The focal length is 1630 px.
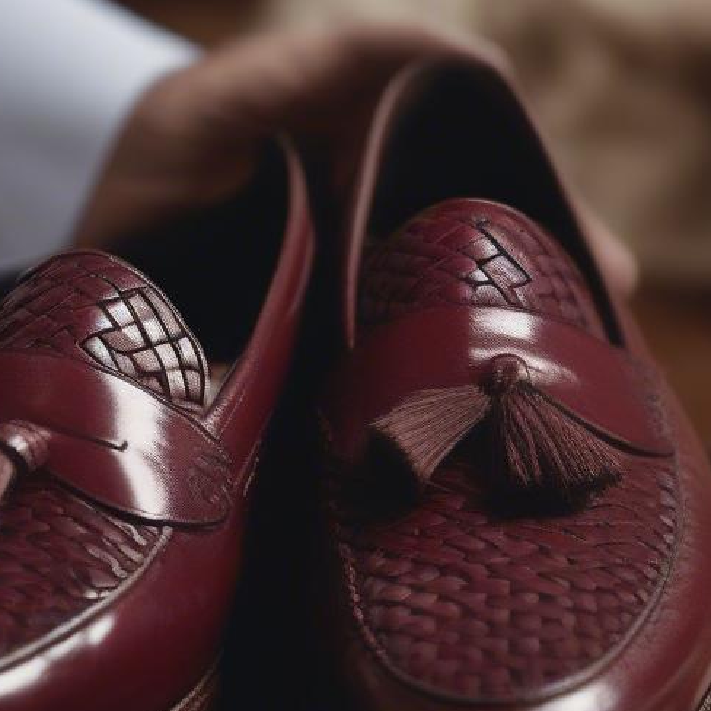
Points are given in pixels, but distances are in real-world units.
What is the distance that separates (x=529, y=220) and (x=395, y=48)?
221mm

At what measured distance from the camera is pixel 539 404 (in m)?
0.50

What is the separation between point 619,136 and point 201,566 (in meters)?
1.06

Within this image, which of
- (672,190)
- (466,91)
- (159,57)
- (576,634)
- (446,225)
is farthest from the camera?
(672,190)

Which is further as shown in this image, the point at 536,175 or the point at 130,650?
the point at 536,175

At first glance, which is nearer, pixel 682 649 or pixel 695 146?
pixel 682 649

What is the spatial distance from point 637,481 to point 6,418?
197 mm

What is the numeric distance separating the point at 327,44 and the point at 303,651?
15.5 inches

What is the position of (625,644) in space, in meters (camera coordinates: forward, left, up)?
(0.45, -0.07, -0.08)

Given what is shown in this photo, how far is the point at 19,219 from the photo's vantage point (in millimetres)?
905

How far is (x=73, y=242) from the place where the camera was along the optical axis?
34.3 inches

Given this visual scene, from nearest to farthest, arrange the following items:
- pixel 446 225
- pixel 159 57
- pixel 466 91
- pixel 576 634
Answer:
pixel 576 634 → pixel 446 225 → pixel 466 91 → pixel 159 57

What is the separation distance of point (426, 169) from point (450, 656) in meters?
0.29

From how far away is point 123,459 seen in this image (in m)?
0.48

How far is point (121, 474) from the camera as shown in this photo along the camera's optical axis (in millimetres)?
479

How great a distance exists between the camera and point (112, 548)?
464 millimetres

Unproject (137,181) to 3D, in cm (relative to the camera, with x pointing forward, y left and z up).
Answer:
(86, 11, 9)

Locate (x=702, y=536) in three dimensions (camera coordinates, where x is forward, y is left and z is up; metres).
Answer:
(0.52, -0.11, -0.06)

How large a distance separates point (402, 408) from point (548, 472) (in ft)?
0.16

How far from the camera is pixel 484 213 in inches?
22.6

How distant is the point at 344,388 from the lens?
0.55m

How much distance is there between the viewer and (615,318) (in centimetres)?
60

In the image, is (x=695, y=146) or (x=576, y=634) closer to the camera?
(x=576, y=634)
